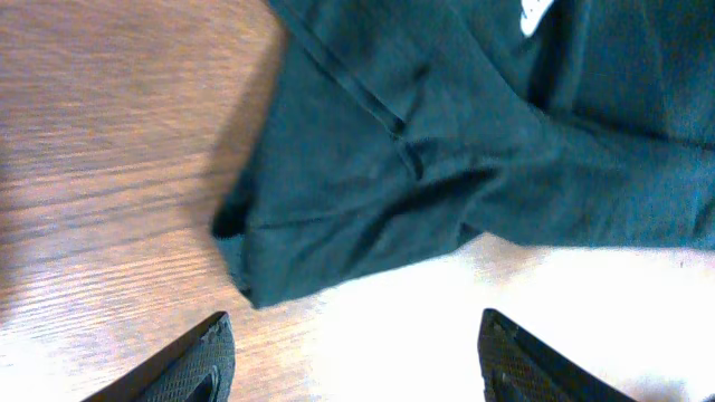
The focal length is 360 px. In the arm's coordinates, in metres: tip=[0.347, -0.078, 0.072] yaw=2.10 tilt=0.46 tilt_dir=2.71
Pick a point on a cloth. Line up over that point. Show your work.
Cloth: at (458, 128)
Where the gripper would land: (289, 238)
Error right in the picture ~ 0.092 m
Error up in the picture ~ 0.052 m
Picture right, in the arm's axes = (cos(yaw), sin(yaw)) = (cos(2.10), sin(2.10)) = (-0.505, 0.863)
Picture up, in the arm's axes = (-sin(yaw), cos(yaw)) = (-0.863, -0.505)
Move = error right * picture right + error up * picture up = 0.092 * (-0.505, 0.863) + 0.052 * (-0.863, -0.505) = (-0.091, 0.053) m
New position = tip + move = (0.347, -0.078) + (-0.091, 0.053) = (0.256, -0.025) m
Length of the move = sqrt((-0.091)**2 + 0.053**2) = 0.105 m
Lined up to begin with (within 0.02 m)? 0.105 >= 0.02, so no
